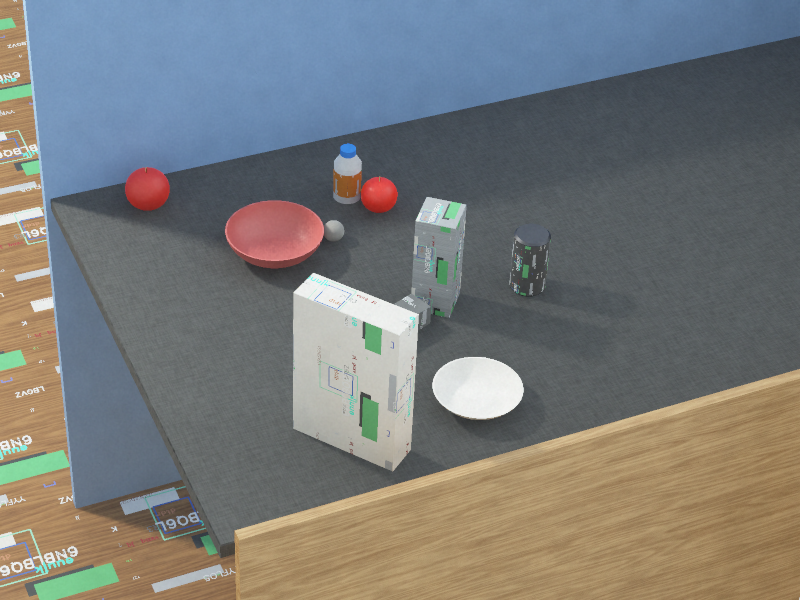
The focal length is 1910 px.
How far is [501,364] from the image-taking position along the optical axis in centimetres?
326.8

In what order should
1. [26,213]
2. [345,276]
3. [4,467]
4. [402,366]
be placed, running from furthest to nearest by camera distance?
1. [26,213]
2. [4,467]
3. [345,276]
4. [402,366]

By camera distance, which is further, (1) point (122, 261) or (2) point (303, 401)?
(1) point (122, 261)

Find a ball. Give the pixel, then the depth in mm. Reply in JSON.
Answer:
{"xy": [333, 230], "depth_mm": 3534}

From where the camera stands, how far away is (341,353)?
3.00 meters

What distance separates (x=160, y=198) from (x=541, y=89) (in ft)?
2.88

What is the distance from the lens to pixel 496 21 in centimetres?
381.2

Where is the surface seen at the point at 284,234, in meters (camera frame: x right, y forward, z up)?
(-0.216, 3.564, 0.122)

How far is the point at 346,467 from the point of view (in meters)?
3.10

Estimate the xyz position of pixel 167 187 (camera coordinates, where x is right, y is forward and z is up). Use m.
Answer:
(-0.437, 3.588, 0.212)

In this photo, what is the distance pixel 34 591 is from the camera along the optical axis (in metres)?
3.98

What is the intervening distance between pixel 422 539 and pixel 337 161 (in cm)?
92.0

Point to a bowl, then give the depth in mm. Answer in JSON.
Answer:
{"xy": [274, 233], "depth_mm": 3565}

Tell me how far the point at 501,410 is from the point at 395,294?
1.170 ft

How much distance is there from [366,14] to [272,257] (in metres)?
0.53

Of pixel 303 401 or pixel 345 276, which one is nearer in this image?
pixel 303 401

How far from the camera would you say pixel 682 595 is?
335.8 centimetres

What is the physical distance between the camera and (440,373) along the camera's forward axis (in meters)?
3.25

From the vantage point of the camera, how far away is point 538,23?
386.0 centimetres
